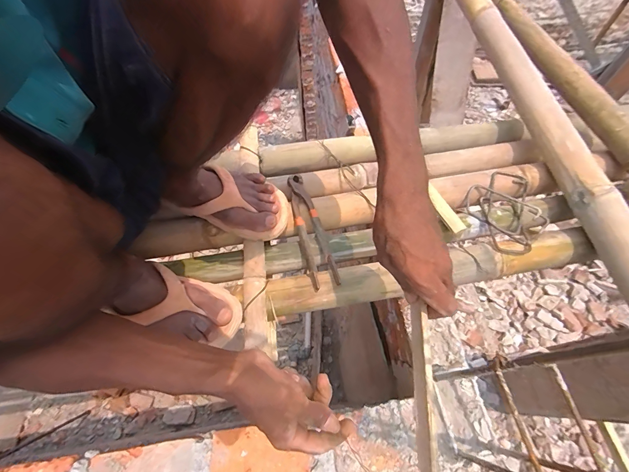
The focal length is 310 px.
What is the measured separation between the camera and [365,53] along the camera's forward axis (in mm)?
274

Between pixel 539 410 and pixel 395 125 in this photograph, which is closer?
pixel 395 125

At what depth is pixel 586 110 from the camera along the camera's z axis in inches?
22.74

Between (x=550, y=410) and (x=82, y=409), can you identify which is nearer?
(x=550, y=410)

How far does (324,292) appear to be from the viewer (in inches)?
19.66

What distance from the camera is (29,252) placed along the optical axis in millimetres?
125

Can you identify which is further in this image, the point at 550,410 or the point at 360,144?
the point at 550,410

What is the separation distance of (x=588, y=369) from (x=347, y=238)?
1582 mm

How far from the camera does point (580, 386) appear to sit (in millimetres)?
1514

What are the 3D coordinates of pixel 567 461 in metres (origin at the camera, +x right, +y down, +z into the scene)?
(1.580, 1.409, 1.940)

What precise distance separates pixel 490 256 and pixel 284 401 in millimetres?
389

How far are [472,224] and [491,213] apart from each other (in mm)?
52

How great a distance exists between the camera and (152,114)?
0.248m

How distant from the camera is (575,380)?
1.536 m

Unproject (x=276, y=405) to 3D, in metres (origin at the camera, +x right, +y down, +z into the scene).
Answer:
(-0.038, 0.173, 0.318)

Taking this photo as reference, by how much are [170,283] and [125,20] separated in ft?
1.130

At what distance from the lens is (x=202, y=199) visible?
1.624 ft

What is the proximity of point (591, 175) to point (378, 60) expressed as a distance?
1.434 feet

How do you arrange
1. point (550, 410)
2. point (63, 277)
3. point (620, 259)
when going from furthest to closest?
point (550, 410) > point (620, 259) > point (63, 277)

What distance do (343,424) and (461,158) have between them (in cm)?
52.0

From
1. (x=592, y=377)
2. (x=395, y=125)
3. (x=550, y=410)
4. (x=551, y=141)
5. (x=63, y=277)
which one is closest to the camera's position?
(x=63, y=277)

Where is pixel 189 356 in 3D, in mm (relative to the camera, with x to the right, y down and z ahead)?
(-136, 131, 339)

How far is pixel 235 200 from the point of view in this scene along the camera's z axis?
500mm
